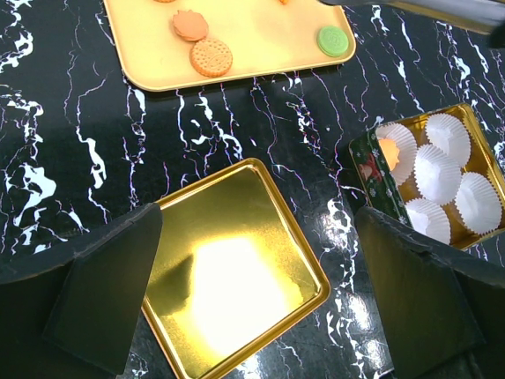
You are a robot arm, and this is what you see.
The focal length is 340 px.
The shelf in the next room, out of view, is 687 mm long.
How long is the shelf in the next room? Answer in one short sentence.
The shelf in the next room is 687 mm long.
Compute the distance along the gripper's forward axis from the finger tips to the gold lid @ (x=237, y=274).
6.6 cm
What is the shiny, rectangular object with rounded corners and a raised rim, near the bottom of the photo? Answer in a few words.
A gold tray
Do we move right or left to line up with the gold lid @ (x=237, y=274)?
Left
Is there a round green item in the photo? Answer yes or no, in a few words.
Yes, there is.
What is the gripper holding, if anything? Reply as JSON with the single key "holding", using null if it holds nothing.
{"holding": null}
